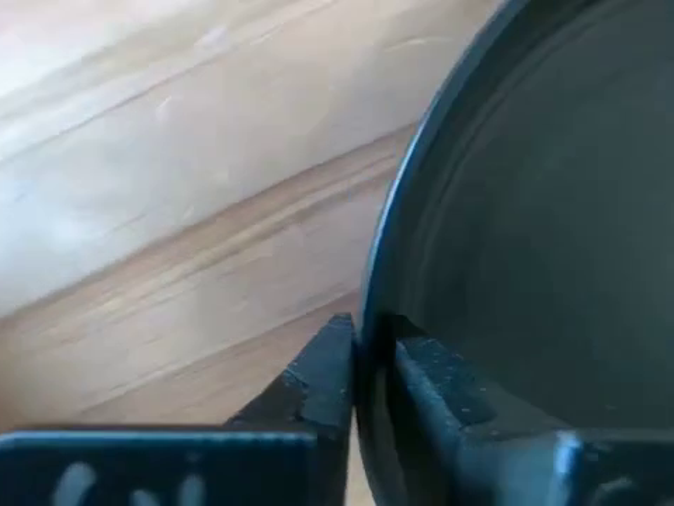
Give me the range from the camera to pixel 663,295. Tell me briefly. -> 0.120m, roughly.
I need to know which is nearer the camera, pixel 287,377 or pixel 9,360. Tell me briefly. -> Pixel 287,377.
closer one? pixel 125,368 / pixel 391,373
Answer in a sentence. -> Pixel 391,373 sits closer.
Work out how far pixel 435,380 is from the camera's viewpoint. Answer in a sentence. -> It's about 0.072m away.
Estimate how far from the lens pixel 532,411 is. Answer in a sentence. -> It's about 0.063m away.
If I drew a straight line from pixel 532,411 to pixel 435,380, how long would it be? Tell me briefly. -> 0.015m or so.
